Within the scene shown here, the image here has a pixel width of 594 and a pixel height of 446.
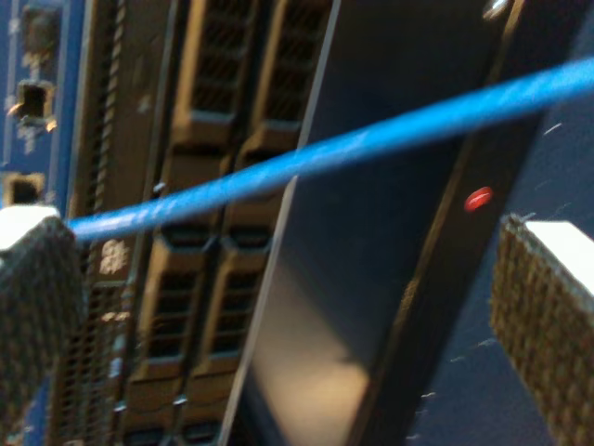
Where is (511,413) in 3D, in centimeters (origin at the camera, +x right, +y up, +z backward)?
(12.3, -11.4, -33.7)

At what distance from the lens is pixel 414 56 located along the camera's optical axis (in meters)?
0.34

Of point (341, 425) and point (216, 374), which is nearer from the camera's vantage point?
point (216, 374)

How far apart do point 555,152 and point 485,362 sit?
13.3 centimetres

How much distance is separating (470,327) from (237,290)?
17.6cm

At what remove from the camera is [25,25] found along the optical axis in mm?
190

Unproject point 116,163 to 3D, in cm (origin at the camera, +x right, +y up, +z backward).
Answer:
(-7.1, 2.1, -21.4)

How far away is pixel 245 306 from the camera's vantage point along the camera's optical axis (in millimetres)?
263

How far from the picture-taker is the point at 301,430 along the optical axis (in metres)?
0.44

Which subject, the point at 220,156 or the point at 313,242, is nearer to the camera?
the point at 220,156

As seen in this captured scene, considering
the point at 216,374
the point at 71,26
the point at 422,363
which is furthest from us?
the point at 422,363

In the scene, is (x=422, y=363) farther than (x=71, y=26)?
Yes

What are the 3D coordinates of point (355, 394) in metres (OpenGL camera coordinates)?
(0.037, -0.125, -0.409)

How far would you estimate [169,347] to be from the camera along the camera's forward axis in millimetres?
259

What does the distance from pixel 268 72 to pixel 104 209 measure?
8.2cm

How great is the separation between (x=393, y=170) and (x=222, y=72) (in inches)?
6.87

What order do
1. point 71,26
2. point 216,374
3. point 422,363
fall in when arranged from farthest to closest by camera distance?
point 422,363 → point 216,374 → point 71,26

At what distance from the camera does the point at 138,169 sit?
21.8 centimetres

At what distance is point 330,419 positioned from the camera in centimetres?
42.3

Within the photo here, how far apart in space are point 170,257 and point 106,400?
8.4cm

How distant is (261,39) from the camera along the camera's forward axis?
205mm

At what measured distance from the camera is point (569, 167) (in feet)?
1.02

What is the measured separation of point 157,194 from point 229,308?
6.6 centimetres
